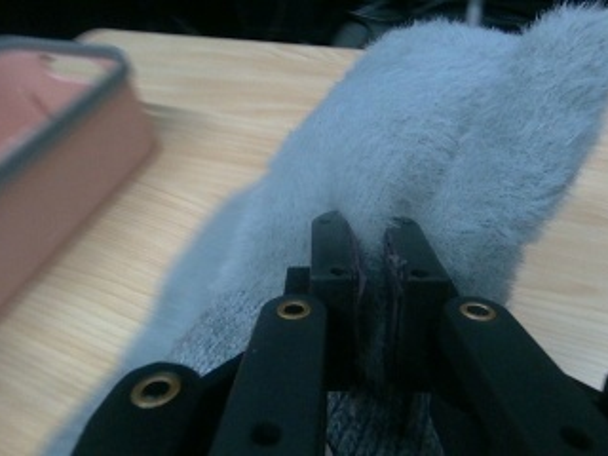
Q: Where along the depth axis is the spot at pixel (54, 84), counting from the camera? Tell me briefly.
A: Estimated at 417 millimetres.
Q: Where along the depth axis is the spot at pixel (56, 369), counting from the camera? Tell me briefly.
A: Estimated at 263 millimetres.
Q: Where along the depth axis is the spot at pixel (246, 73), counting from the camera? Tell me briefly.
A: Estimated at 472 millimetres.
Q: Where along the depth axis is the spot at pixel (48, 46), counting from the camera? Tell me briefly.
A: Estimated at 391 millimetres.
